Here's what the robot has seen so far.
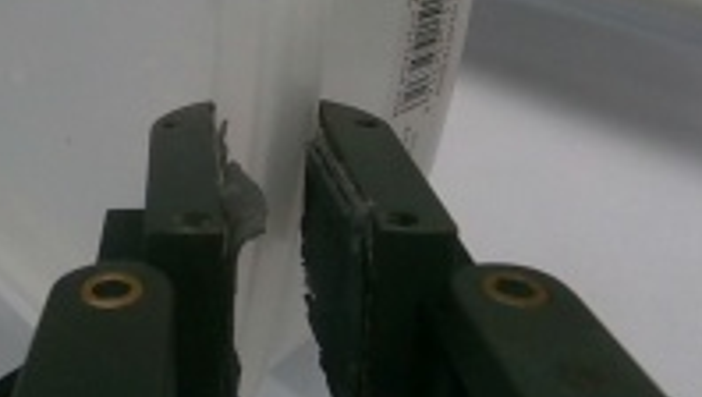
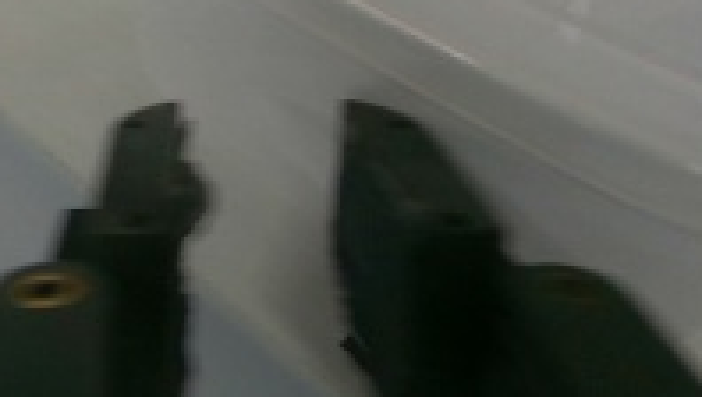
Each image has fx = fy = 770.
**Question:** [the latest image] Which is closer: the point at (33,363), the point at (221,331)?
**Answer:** point at (33,363)

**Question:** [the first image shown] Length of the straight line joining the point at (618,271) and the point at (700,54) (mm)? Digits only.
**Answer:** 78

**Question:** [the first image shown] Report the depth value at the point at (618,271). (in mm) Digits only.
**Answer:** 214

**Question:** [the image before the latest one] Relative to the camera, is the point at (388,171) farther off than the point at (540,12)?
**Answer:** nope

